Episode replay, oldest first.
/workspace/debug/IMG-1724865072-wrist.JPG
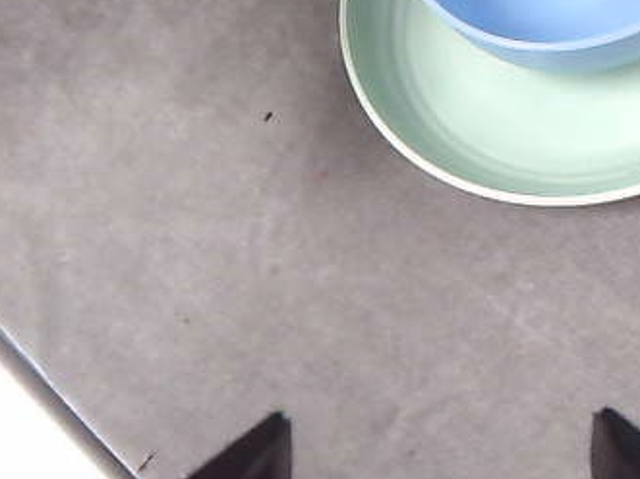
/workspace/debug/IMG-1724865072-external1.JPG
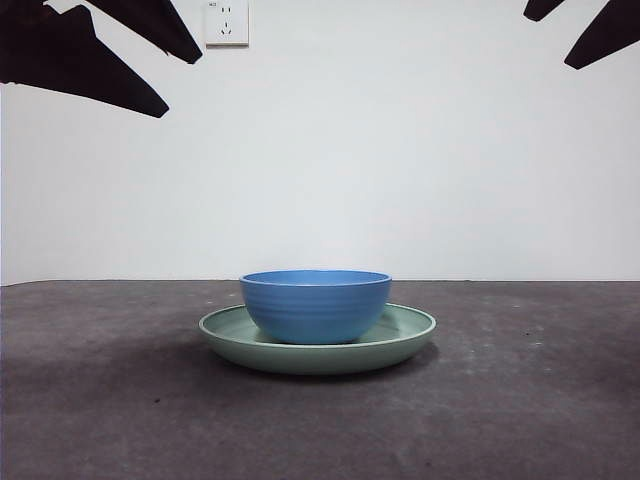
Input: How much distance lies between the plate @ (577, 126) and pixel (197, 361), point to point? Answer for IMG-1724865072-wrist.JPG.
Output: My estimate is 7.2in.
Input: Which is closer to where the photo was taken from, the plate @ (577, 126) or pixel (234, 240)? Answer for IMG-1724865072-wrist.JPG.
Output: That would be the plate @ (577, 126).
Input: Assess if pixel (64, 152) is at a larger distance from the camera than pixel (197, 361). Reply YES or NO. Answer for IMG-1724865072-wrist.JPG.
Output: YES
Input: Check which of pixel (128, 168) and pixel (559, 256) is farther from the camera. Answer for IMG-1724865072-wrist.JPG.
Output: That would be pixel (128, 168).
